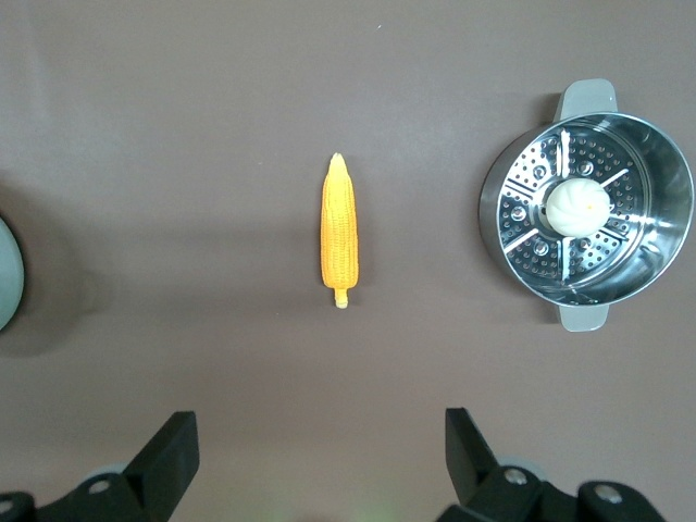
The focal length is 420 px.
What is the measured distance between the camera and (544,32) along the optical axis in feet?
1.747

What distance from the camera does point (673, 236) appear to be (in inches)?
21.16

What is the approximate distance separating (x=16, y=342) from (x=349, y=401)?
0.514 meters

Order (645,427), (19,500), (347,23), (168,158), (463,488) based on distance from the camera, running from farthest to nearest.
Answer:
(645,427), (168,158), (347,23), (463,488), (19,500)

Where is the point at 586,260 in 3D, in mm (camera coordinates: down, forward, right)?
(-3, 594, 335)

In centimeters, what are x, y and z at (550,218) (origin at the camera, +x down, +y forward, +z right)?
(-6.1, 57.0, 27.2)

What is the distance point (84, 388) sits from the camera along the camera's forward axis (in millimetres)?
646

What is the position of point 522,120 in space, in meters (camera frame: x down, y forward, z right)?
(-0.189, 0.555, 0.228)

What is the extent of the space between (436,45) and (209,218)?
15.01 inches

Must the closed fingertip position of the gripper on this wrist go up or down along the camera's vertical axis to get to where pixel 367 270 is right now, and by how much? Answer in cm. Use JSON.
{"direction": "up", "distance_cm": 4.9}

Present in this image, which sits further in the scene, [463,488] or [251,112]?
[251,112]

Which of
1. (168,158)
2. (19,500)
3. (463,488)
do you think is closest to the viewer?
(19,500)

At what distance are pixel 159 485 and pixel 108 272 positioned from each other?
1.885 feet

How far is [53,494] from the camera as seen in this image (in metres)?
0.687

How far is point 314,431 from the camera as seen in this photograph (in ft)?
2.142

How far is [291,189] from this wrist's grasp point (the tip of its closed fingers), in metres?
0.452

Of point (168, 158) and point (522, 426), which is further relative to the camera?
point (522, 426)

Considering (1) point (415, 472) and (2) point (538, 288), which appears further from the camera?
(1) point (415, 472)

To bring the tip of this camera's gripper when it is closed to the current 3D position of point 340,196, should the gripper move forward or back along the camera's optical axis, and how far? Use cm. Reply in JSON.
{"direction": "forward", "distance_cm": 38.3}

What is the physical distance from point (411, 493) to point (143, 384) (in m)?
0.457

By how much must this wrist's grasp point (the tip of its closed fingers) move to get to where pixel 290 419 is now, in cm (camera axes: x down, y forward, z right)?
(18.3, 48.6, -8.2)

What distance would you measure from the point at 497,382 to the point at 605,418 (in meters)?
0.179

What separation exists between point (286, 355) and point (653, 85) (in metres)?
0.619

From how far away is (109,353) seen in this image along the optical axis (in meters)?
0.633

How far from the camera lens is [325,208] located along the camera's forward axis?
0.553 meters

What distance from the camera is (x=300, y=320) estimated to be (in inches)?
24.31

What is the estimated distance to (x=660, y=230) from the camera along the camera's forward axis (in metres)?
0.558
